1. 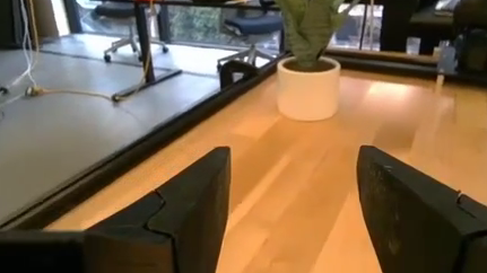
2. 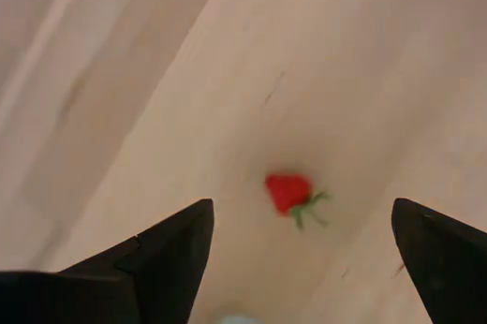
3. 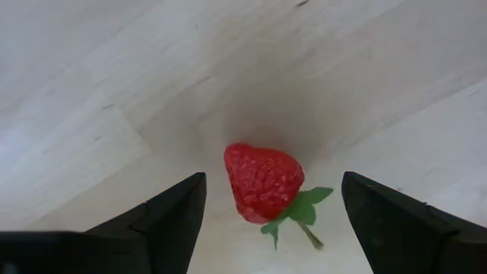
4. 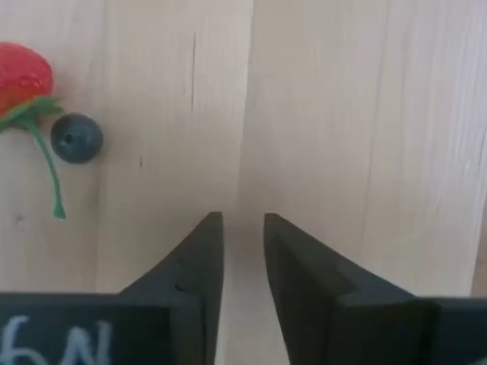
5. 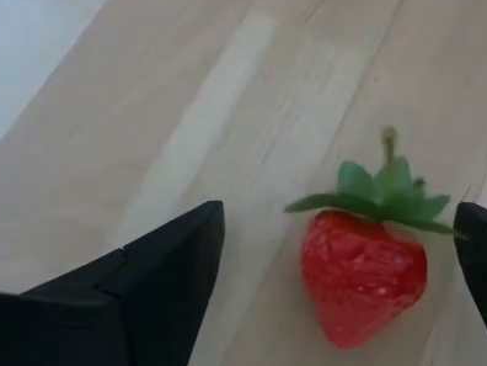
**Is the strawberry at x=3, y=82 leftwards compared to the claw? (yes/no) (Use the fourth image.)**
Yes.

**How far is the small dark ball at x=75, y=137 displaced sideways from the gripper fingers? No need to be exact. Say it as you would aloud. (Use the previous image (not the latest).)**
Left by five centimetres.

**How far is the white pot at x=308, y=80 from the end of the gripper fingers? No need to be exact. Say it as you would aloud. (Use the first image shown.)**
Forty-two centimetres.

